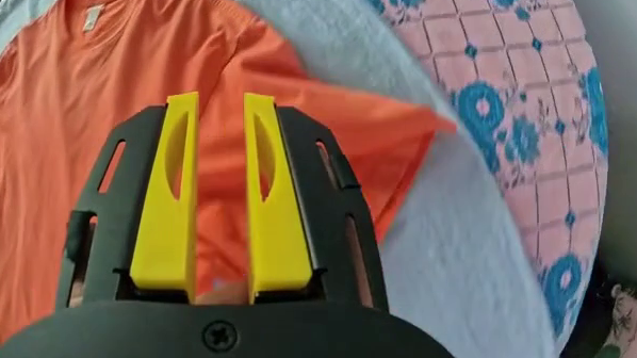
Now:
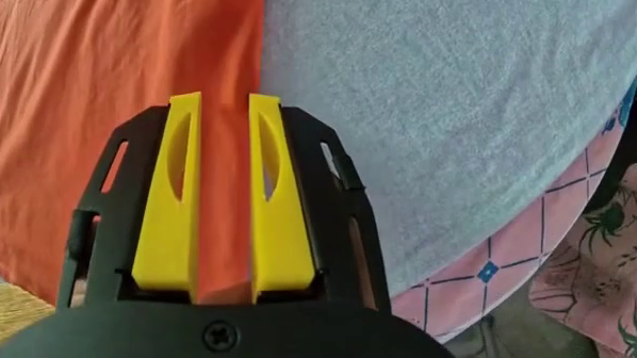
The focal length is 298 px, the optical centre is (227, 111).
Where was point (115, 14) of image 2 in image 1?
hidden
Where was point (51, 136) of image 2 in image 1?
hidden
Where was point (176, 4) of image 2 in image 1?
hidden
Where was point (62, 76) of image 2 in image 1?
hidden
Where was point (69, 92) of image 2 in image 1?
hidden
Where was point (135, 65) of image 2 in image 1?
hidden
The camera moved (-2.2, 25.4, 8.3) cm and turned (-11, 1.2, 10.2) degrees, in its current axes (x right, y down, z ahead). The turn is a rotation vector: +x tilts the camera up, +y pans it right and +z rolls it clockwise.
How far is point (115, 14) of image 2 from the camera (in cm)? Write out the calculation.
Same point in image 1: hidden, so can't triangulate
Depth by eye ≈ 20.4 cm
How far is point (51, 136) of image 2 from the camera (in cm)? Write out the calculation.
Same point in image 1: hidden, so can't triangulate
Depth by eye ≈ 23.4 cm
